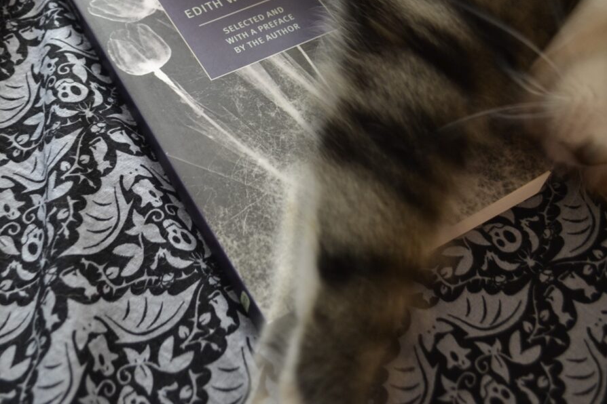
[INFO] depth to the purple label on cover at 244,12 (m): 0.445
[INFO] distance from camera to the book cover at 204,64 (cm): 42.6
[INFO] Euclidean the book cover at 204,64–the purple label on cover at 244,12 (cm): 3.5
